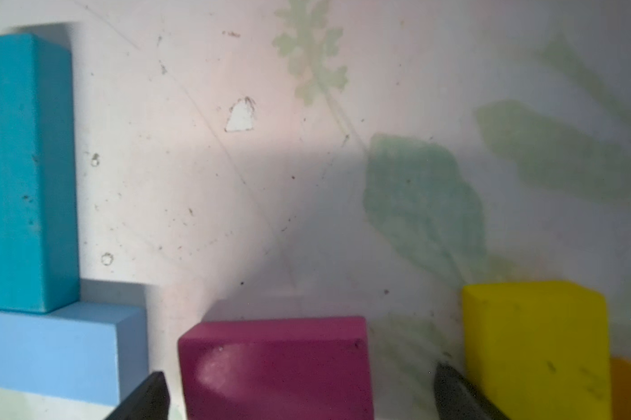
**Question:** fingertips to the magenta block at (276, 375), full move in tool frame pls
Give it in mm. Answer in a sentence.
**Answer:** It's 9 mm to the left, 5 mm up and 3 mm back.

**Question:** Work out how far the gripper fingertips are from the light blue block at (49, 348). Give it in mm. Tell me briefly.
**Answer:** About 88 mm straight-line.

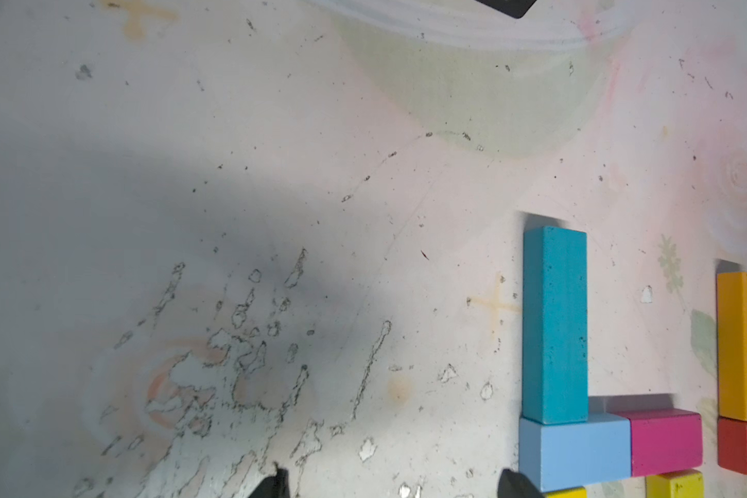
**Question:** Work out how far the gripper fingertips are from the light blue block at (572, 450). Give it in mm. Tell me briefly.
**Answer:** About 111 mm straight-line.

